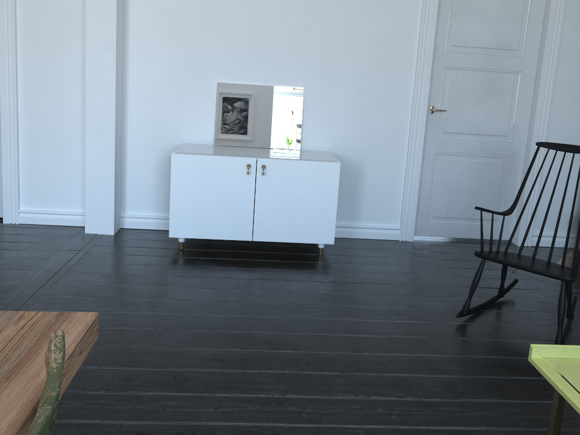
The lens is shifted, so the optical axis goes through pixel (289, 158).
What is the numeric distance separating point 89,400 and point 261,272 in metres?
1.55

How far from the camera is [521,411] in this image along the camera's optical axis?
2.06 m

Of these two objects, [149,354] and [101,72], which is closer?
[149,354]

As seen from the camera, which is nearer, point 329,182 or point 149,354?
point 149,354

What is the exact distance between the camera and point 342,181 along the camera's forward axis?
13.7ft

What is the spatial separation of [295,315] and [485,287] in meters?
1.40

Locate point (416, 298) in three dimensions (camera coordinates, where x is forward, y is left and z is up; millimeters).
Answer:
(3104, -788, -876)

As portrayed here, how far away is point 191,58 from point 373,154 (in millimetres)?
1672

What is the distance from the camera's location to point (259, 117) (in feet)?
13.2

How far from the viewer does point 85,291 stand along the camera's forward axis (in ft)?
9.53

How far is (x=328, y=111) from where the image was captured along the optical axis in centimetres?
408

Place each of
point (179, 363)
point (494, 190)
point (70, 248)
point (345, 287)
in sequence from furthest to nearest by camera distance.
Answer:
point (494, 190), point (70, 248), point (345, 287), point (179, 363)

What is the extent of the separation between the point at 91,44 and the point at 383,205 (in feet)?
8.67

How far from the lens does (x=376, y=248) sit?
402 cm

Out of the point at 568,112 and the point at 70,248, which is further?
the point at 568,112

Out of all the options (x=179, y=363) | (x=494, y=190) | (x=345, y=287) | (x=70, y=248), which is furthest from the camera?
(x=494, y=190)

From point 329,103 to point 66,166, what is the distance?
86.1 inches

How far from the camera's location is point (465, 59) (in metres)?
4.13

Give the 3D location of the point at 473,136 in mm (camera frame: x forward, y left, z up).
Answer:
(4246, -1560, 186)

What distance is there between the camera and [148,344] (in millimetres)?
2382

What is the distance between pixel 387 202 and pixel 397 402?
2286 mm

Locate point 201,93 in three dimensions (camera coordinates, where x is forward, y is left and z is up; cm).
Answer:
(400, 71, 52)

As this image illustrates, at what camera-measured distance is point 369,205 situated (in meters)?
4.22
